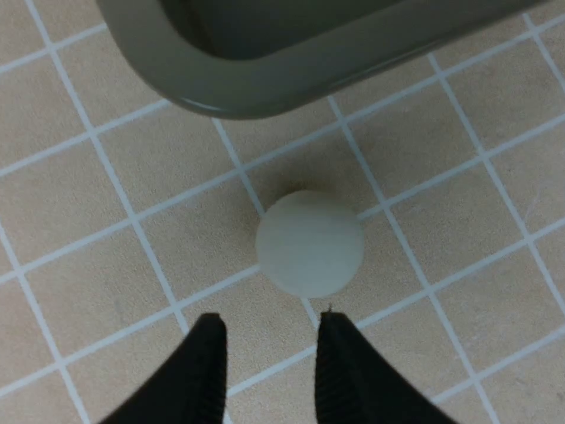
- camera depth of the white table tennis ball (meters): 0.184
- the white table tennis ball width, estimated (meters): 0.038
